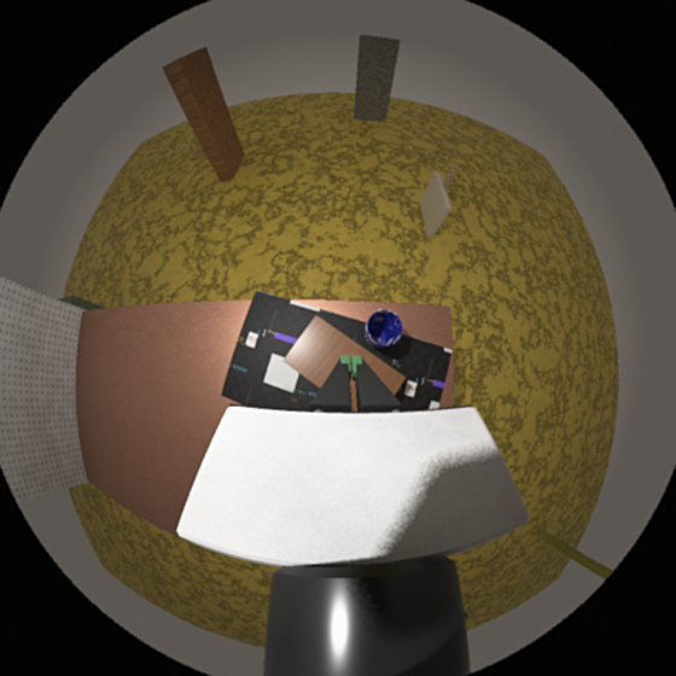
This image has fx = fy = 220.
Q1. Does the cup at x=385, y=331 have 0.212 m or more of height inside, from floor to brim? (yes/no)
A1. no

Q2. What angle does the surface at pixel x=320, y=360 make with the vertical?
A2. 90 degrees

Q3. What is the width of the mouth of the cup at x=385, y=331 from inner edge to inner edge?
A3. 0.077 m

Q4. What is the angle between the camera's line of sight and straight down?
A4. 9 degrees

